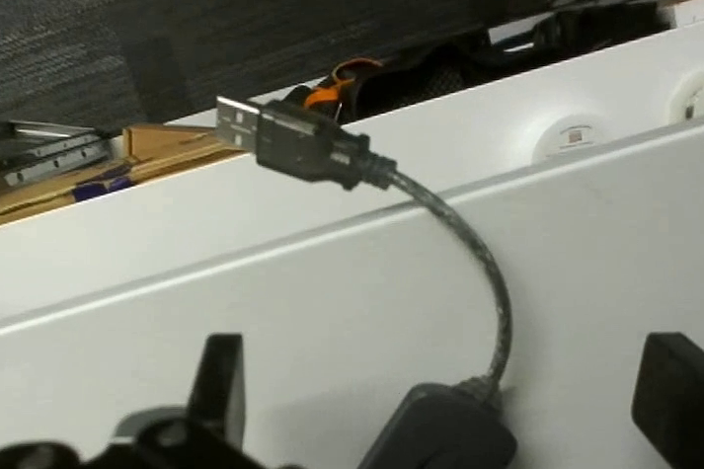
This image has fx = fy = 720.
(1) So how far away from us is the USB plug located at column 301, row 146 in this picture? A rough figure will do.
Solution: 18 cm
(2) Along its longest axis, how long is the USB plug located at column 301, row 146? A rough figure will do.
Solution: 5 cm
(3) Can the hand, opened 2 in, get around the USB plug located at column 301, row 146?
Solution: yes
